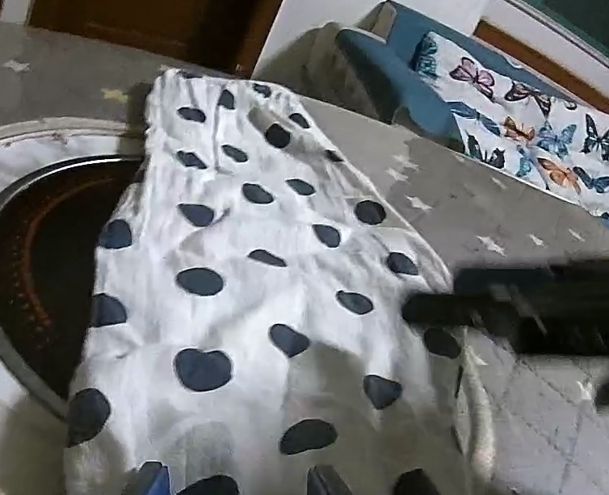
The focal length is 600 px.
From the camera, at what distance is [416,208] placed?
47.0 cm

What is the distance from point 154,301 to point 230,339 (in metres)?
0.034

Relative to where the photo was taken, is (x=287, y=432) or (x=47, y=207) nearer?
(x=287, y=432)

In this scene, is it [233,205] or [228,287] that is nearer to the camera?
[228,287]

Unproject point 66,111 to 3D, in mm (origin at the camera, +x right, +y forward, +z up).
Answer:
(-153, 370, 93)

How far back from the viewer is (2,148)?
0.305 metres

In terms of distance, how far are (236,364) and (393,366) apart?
7.6 centimetres

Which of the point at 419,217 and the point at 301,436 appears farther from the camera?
the point at 419,217

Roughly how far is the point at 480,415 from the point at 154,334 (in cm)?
16.6

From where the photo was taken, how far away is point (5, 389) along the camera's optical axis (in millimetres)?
182

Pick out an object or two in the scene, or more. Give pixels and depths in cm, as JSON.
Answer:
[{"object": "round black burner", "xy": [43, 266], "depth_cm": 24.3}, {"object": "garment", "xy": [245, 282], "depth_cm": 26.9}]

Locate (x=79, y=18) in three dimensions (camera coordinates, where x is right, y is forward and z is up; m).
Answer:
(-0.821, 2.064, 0.896)

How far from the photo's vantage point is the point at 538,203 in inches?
26.45

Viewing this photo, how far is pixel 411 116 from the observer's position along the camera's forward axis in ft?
4.820

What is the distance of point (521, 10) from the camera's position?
2.677 m

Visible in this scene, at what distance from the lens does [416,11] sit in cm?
213.4

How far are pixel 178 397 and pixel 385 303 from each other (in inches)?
5.47

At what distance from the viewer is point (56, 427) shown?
0.591ft
